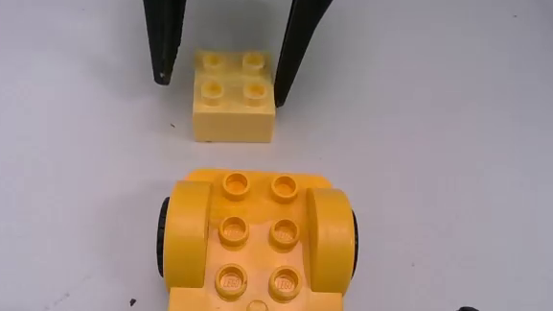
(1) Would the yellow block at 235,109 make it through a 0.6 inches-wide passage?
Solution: No
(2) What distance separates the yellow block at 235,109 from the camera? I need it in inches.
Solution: 5.7 inches
